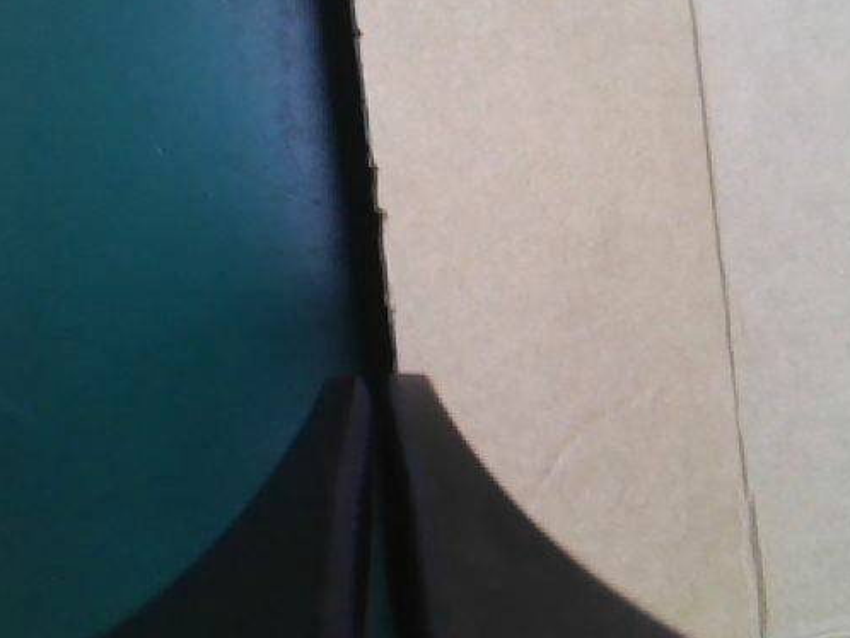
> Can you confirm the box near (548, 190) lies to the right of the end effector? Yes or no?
Yes.
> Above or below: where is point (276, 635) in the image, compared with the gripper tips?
Below.
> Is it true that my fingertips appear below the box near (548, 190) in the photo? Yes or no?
Yes.
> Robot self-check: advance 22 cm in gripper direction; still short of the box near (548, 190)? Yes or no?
No.
